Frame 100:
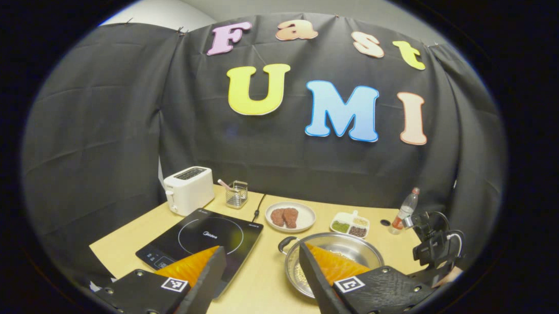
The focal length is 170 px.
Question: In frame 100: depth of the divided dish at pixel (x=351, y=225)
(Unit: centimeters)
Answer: Somewhere near 56.8 cm.

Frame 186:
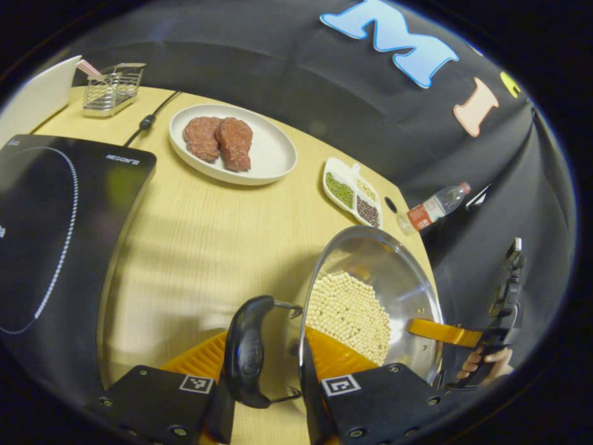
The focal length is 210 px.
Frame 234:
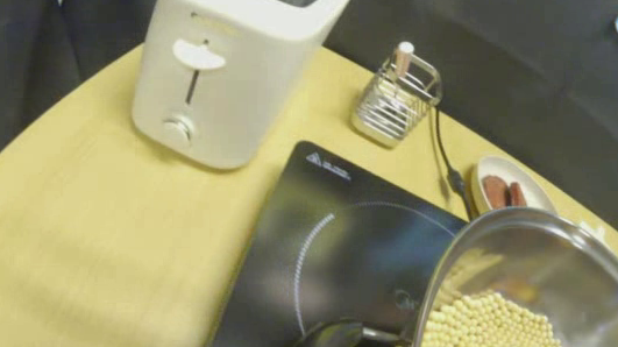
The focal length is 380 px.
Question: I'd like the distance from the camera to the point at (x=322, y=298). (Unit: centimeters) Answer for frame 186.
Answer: 20.5 cm or so.

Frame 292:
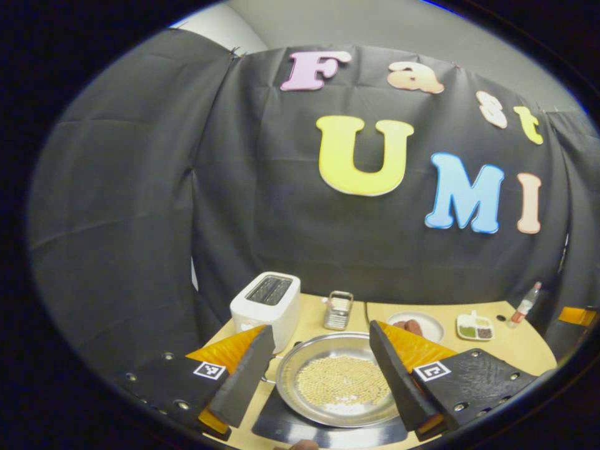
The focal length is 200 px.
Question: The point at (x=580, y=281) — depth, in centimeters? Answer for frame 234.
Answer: Depth: 21.7 cm.

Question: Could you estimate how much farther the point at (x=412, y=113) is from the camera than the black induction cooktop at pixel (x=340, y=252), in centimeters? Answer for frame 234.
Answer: The point at (x=412, y=113) is 18.4 cm farther back.

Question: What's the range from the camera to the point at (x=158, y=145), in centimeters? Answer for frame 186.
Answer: 23.0 cm.

